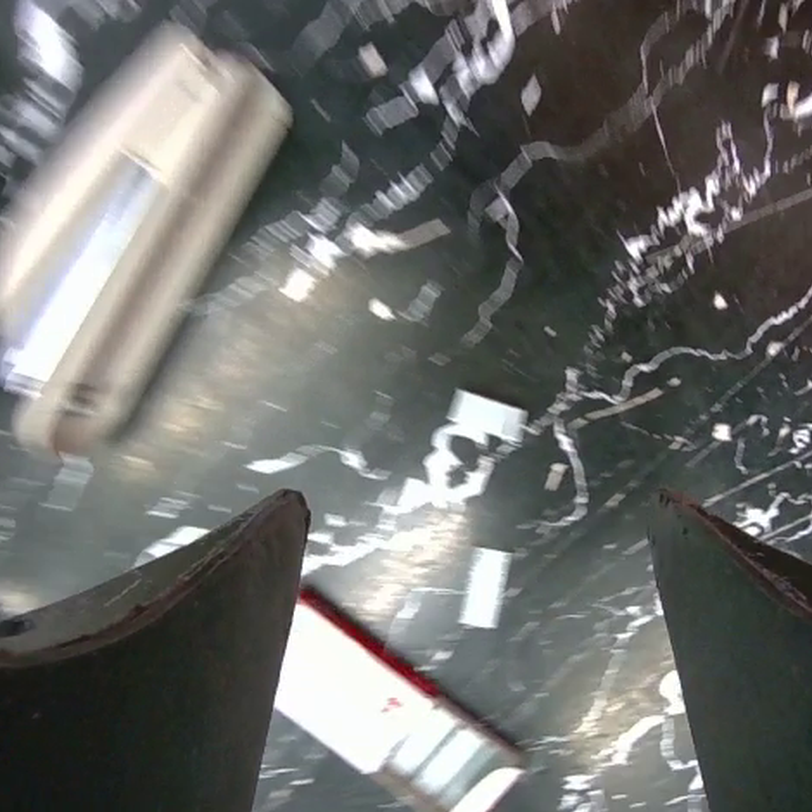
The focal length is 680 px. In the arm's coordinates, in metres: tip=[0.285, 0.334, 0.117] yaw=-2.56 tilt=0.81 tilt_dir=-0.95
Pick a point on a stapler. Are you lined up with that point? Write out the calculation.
Stapler: at (113, 232)
Spot straight below the gripper: (494, 455)
Offset right in the image ≈ -0.132 m
Offset up in the image ≈ 0.082 m
Image right, in the arm's axes = (cos(yaw), sin(yaw)) = (cos(-2.56), sin(-2.56)) = (-0.836, -0.549)
Image up, in the arm's axes = (-sin(yaw), cos(yaw)) = (0.549, -0.836)
Move = offset right × image right + offset up × image up = -0.132 × (-0.836, -0.549) + 0.082 × (0.549, -0.836) = (0.155, 0.004) m
Target = tip + move = (0.285, 0.334) + (0.155, 0.004) = (0.440, 0.338) m
Length of the move = √(0.155² + 0.004²) = 0.155 m
Lined up (within 0.02 m)? 0.155 ≥ 0.02, so no
